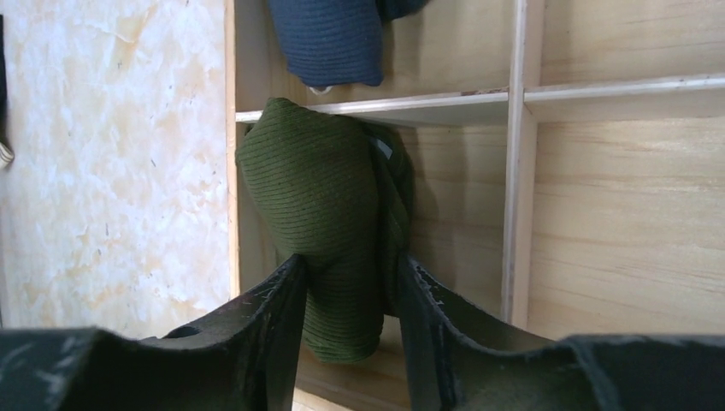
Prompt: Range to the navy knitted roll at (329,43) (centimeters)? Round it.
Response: 13

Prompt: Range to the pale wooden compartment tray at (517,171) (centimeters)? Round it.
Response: 10

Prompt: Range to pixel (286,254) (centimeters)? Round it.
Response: 14

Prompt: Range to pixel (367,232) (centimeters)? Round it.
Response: 13

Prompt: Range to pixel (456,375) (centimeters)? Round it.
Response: 6

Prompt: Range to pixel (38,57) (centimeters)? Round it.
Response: 34

